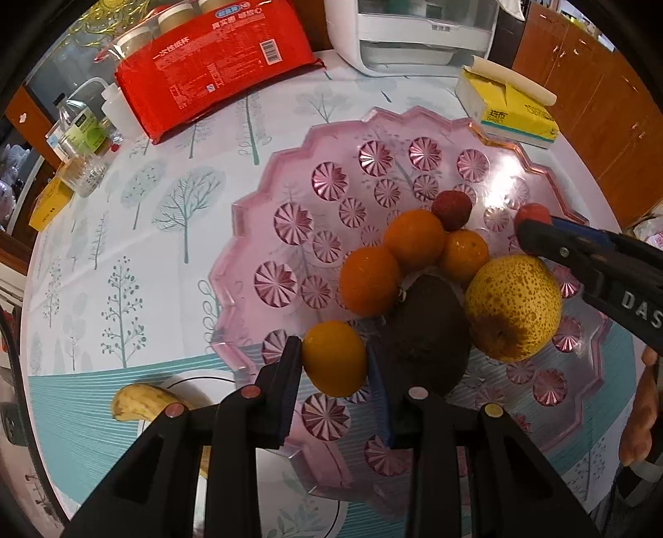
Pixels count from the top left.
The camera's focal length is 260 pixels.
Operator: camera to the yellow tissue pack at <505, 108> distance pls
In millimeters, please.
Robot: 198
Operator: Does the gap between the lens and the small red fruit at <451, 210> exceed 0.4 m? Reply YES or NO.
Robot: NO
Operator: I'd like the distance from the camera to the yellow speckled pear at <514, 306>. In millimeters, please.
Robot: 109
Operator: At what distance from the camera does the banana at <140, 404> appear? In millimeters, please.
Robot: 145
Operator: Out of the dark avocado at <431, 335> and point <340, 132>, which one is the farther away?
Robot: point <340, 132>
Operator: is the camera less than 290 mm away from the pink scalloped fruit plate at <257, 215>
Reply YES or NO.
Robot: YES
